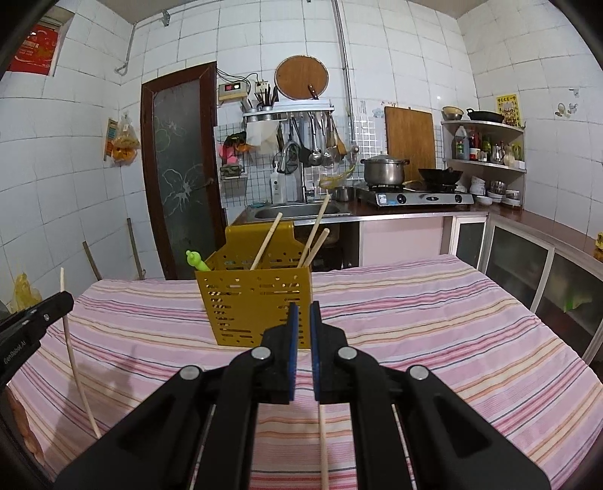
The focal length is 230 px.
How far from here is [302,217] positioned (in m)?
1.083

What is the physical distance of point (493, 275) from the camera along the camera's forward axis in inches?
44.71

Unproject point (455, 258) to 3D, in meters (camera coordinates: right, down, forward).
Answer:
(0.397, 0.028, 0.511)

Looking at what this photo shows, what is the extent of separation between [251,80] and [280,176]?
75.1cm

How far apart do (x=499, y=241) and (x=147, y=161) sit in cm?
251.4

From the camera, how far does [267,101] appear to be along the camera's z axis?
1309mm

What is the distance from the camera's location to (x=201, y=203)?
157.7 cm

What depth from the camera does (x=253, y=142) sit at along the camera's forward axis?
129.0cm

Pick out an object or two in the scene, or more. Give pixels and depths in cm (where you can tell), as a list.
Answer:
- table (433, 320): 32.2 cm
- dark door (181, 166): 147.2 cm
- sink (294, 211)
- pot (384, 170): 117.5 cm

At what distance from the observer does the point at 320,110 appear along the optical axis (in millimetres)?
1344

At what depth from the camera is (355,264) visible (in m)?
1.194

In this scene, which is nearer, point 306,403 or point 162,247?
point 306,403

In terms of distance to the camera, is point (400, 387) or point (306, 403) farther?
point (306, 403)

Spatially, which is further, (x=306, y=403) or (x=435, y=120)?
(x=435, y=120)

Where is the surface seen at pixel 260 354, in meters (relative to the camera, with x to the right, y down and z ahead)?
(-0.015, 0.039, 0.077)

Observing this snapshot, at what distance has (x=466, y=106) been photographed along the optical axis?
4.575 ft

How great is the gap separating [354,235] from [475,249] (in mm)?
864

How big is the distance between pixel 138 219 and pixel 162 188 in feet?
1.163
